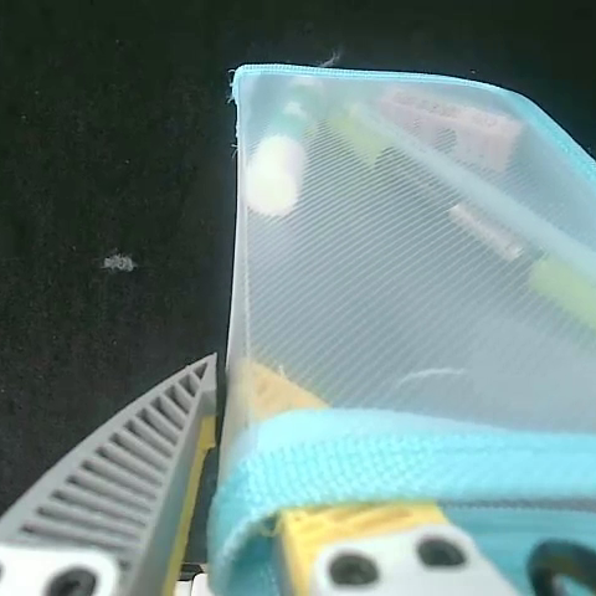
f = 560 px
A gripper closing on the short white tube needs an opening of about 0.02 m.
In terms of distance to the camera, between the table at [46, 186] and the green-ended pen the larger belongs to the table.
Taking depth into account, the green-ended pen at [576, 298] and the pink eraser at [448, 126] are 0.09 m apart.
